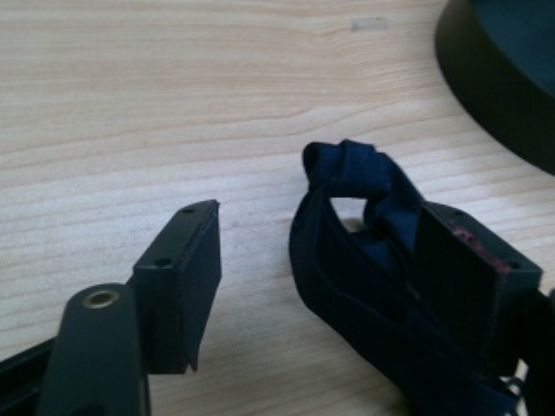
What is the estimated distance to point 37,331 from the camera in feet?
0.369

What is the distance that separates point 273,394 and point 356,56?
155mm

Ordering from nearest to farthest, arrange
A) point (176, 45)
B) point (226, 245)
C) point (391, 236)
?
point (391, 236) → point (226, 245) → point (176, 45)

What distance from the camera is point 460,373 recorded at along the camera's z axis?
0.285 ft

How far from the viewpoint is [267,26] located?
18.8 centimetres

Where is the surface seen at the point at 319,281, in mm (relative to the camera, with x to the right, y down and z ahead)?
(11, 19, 98)

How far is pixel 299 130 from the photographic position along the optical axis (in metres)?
0.159

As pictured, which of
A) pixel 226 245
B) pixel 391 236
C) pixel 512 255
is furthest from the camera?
pixel 226 245

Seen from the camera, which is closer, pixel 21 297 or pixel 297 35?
pixel 21 297

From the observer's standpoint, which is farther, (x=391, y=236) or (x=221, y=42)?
(x=221, y=42)

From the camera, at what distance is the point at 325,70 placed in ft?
0.585

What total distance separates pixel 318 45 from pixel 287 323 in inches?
5.30

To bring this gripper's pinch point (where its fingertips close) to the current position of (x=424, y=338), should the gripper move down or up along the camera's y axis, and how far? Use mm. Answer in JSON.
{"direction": "down", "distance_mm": 24}

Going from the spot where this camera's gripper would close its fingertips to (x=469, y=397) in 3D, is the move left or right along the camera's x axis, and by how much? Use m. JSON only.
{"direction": "right", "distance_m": 0.034}

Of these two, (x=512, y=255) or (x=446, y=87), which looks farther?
(x=446, y=87)

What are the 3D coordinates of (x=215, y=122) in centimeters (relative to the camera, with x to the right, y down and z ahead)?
(-2.6, -3.6, 15.6)

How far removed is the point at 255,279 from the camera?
0.418ft

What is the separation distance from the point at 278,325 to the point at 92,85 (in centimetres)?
12.4

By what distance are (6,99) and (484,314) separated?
179 millimetres

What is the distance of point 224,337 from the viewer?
11.8 centimetres

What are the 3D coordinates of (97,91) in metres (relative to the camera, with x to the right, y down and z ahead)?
(-0.075, -0.049, 0.157)

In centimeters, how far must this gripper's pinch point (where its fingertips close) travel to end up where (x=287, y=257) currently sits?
2.3

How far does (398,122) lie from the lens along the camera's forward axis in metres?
0.168

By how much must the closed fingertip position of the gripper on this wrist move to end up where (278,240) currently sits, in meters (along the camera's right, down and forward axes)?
(-0.010, 0.004, 0.022)

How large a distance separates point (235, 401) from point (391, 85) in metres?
0.150

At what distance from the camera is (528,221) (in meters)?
0.151

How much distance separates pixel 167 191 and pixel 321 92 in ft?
0.271
